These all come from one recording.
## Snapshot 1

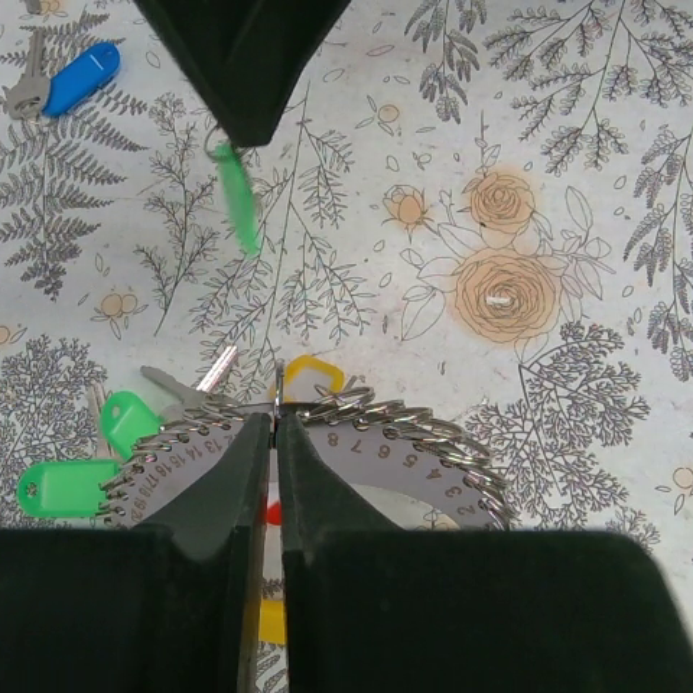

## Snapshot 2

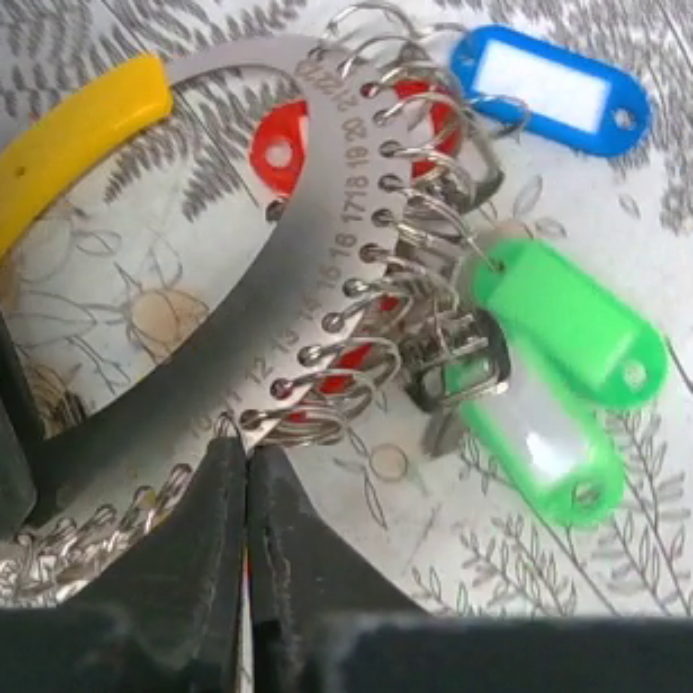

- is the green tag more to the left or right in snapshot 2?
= right
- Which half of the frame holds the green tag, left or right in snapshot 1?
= left
